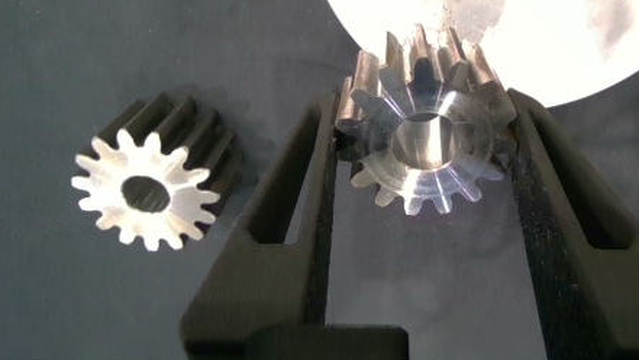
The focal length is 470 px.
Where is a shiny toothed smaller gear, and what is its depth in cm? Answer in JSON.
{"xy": [160, 161], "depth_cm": 15.3}
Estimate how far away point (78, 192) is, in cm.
19.5
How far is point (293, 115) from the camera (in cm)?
18.0
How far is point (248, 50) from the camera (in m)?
0.168
